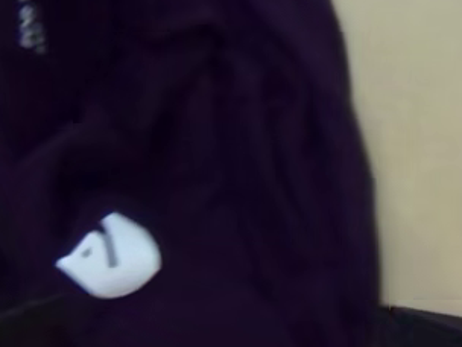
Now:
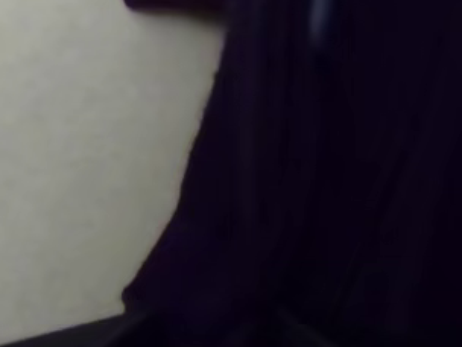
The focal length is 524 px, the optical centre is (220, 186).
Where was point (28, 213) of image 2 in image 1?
out of view
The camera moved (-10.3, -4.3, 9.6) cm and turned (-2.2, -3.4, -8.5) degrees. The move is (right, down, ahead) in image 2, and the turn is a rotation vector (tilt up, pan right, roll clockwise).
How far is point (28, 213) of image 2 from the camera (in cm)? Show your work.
In image 1: out of view, so can't triangulate
Estimated depth: about 19.0 cm
